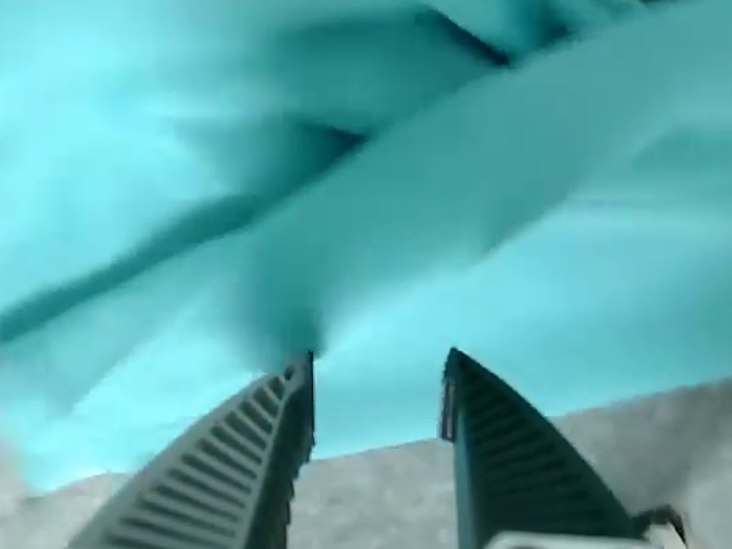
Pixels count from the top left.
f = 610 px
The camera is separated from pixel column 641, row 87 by 13.7 centimeters.
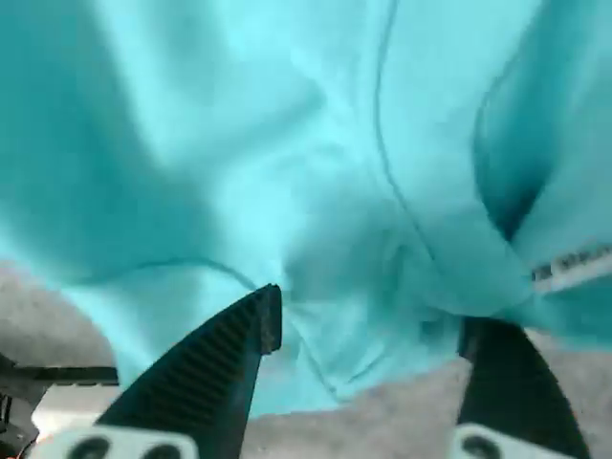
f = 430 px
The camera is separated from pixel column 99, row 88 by 10.7 centimeters.
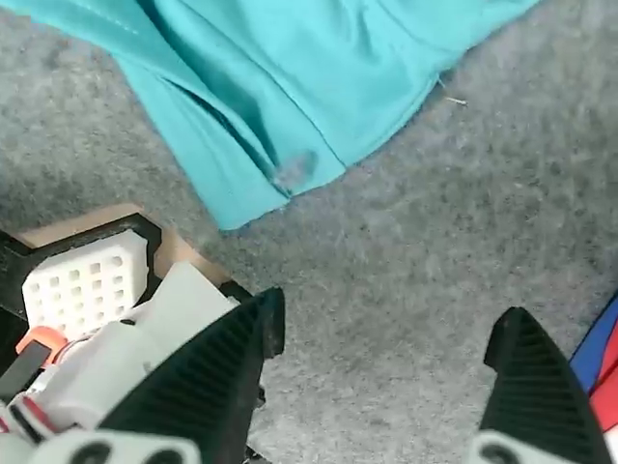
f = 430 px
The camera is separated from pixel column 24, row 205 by 19.5 centimeters.
